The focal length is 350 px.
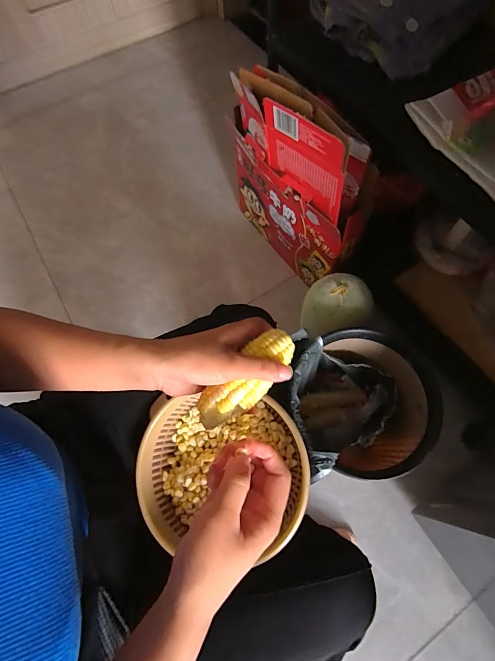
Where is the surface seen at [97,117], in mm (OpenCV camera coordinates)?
(-560, -799, 1260)

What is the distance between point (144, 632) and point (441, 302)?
838mm

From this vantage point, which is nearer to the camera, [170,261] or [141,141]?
[170,261]

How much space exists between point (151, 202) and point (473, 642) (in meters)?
1.334

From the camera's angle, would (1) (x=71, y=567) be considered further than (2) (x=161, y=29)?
No

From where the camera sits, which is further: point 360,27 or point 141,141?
point 141,141

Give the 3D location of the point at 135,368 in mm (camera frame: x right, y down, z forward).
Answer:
(-92, 31, 292)

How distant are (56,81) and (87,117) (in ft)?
1.274

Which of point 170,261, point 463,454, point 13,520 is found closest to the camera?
point 13,520

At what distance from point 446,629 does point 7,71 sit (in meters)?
2.125

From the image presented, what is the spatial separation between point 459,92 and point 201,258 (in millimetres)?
702

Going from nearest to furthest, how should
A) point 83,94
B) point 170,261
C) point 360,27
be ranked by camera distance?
1. point 360,27
2. point 170,261
3. point 83,94

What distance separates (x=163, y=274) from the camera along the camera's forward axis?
3.292ft

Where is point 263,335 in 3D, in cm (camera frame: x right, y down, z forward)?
(1.6, 0.4, 32.8)

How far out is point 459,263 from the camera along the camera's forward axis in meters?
0.802

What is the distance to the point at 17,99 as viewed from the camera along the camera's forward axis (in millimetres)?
1418

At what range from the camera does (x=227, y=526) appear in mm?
249

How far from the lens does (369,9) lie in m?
0.590

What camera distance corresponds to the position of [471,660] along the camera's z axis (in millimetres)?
694

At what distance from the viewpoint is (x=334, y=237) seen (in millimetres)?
699

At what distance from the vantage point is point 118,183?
1.144 m

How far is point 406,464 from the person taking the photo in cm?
55.9

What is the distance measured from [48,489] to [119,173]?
3.853ft
